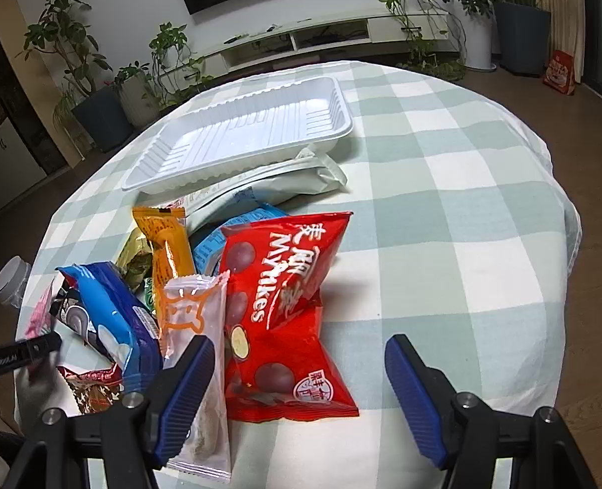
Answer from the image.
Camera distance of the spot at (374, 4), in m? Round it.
1.62 metres
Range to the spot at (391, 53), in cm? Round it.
173 centimetres
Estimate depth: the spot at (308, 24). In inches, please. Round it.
65 inches
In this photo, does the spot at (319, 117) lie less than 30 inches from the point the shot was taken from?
yes
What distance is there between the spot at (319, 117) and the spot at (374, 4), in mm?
2053 millimetres
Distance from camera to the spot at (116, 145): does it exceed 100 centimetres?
yes
